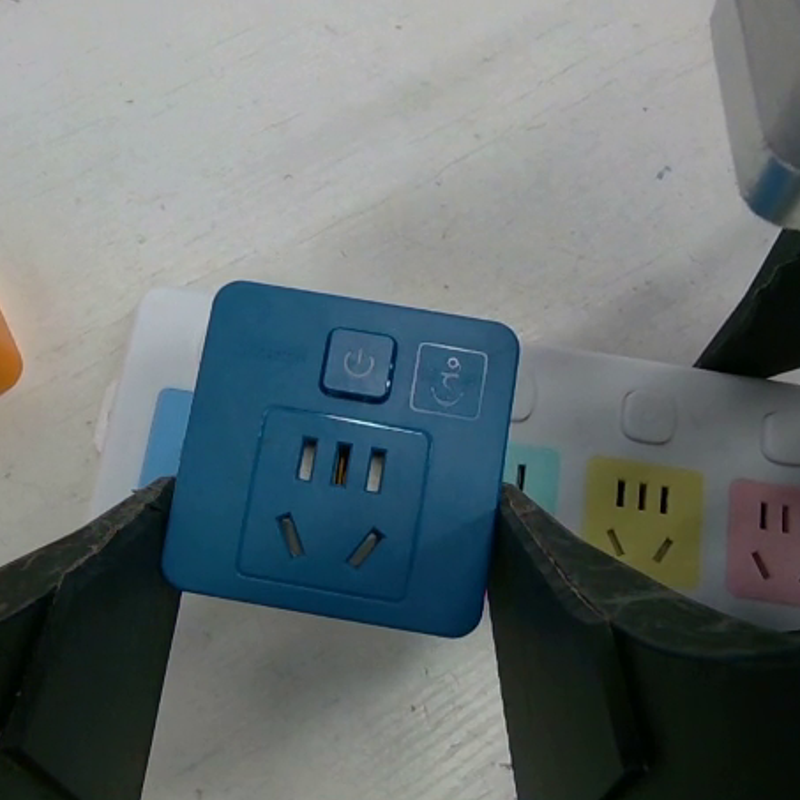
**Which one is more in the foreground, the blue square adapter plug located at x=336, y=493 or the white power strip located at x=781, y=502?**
the blue square adapter plug

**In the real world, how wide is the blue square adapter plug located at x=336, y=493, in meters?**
0.058 m

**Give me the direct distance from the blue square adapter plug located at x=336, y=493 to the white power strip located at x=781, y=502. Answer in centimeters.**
14.5 cm

